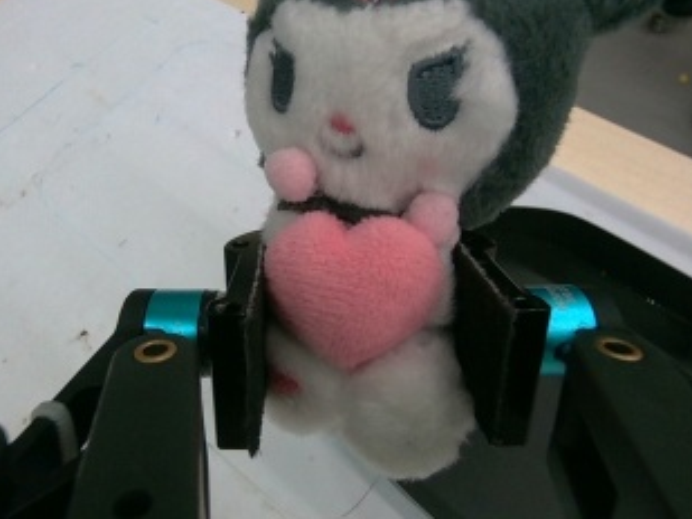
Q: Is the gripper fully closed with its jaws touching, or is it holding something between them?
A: Holding something, jaws apart
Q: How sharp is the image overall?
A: Slightly soft and grainy
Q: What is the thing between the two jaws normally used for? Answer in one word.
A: Play
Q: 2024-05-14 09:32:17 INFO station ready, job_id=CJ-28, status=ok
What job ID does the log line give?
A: The job ID is CJ-28.
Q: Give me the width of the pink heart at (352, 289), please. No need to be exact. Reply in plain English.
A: Best guess: 28 mm.
